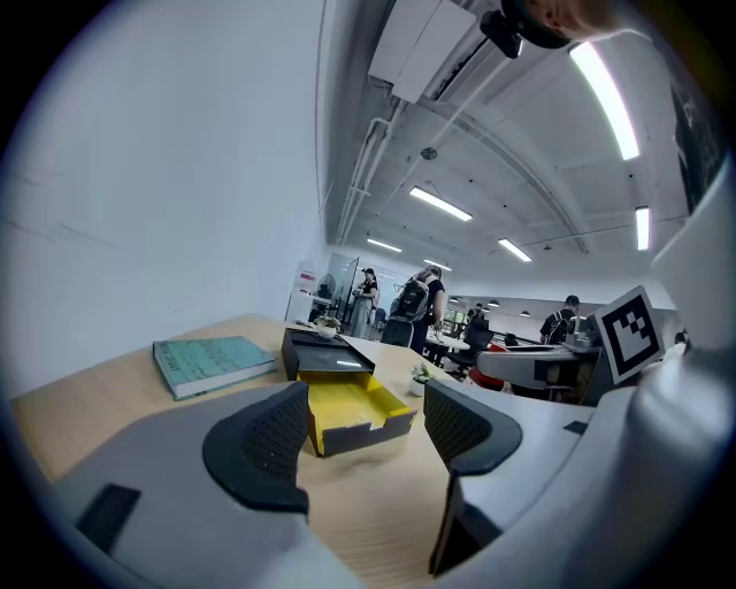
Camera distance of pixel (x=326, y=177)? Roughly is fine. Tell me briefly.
86 in from the camera.
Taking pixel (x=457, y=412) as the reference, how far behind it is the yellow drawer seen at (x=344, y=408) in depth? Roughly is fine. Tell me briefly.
11 in, approximately.
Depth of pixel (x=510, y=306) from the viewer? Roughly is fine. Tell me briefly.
Close to 188 in.
